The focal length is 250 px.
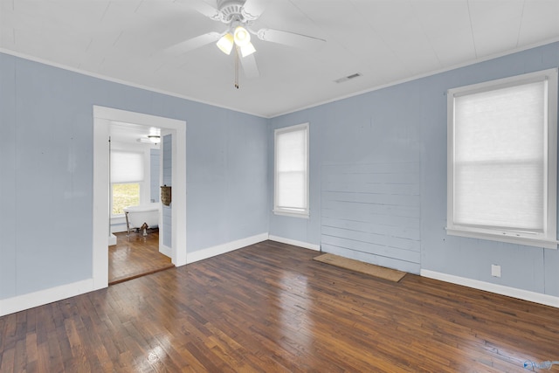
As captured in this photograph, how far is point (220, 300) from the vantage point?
2.88 m

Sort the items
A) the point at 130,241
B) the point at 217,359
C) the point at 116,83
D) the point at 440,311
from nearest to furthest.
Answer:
the point at 217,359 → the point at 440,311 → the point at 116,83 → the point at 130,241

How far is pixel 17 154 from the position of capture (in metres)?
2.65

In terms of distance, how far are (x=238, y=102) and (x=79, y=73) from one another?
2221mm

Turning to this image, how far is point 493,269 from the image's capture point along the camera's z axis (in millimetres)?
2881

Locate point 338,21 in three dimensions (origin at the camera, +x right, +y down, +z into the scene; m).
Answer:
(0.52, -1.46, 2.18)

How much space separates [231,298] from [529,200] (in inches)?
137

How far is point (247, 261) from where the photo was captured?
4148 millimetres

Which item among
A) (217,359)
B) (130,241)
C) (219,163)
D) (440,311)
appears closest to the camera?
(217,359)

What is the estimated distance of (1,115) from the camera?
8.39ft

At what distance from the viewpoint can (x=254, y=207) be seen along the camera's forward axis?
525cm

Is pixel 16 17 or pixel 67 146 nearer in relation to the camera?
pixel 16 17

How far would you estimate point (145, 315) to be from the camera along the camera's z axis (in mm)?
2549

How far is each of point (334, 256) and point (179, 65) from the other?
3.69 meters

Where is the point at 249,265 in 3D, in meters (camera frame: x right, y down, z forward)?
(-0.48, 1.27, 3.95)

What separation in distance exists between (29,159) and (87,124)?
70cm

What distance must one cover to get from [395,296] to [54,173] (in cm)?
423

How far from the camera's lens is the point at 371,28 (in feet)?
7.53

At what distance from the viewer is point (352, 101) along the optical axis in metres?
4.11

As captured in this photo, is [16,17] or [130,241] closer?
[16,17]

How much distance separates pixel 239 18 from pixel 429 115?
2749 millimetres

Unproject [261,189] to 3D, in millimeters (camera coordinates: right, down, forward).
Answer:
(-392, 77, 5406)

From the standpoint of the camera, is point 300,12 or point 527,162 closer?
point 300,12
